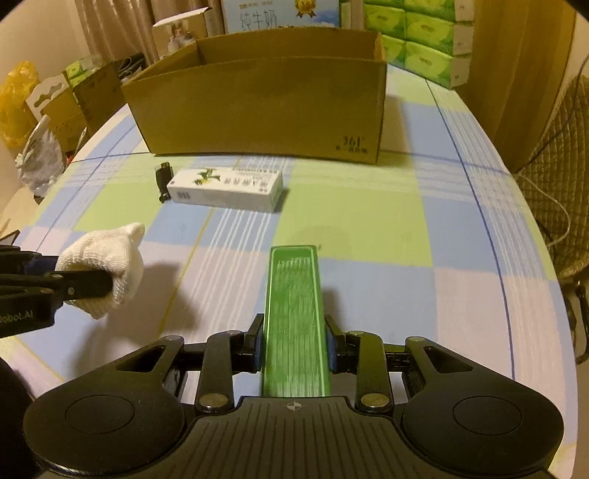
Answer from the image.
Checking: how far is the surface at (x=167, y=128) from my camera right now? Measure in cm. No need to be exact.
32 centimetres
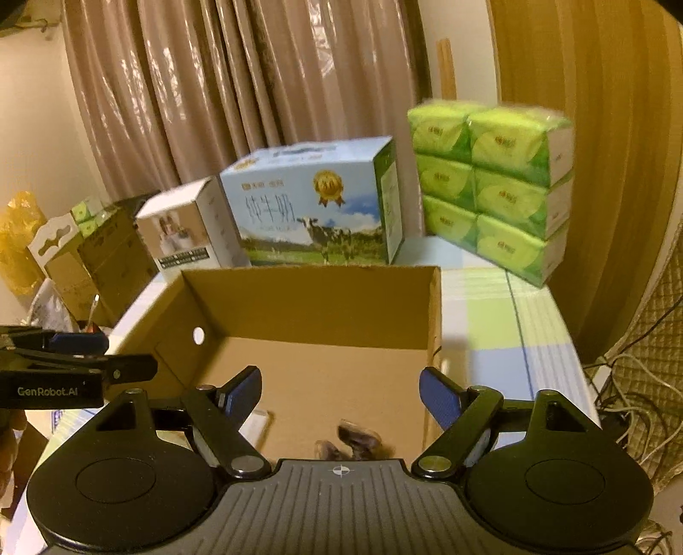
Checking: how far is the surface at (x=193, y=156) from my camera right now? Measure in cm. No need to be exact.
135 centimetres
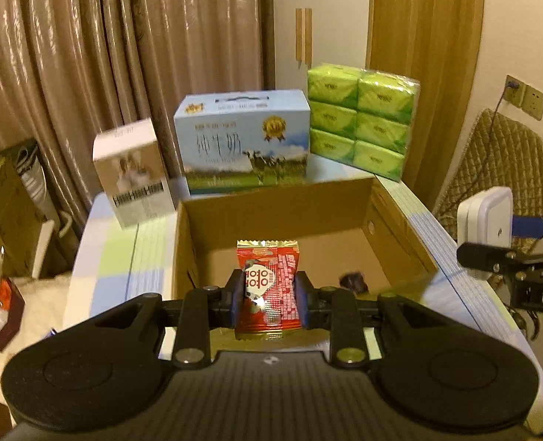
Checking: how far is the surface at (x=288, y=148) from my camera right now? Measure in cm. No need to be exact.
56 centimetres
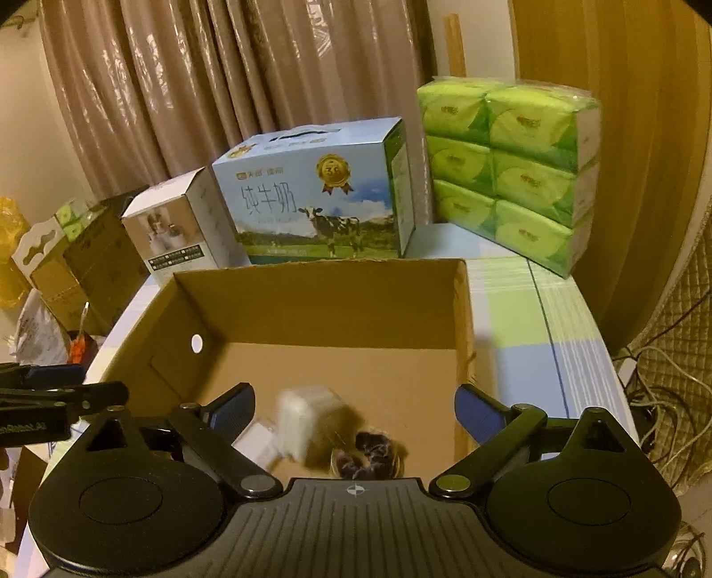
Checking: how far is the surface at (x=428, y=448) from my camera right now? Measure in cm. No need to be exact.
29 centimetres
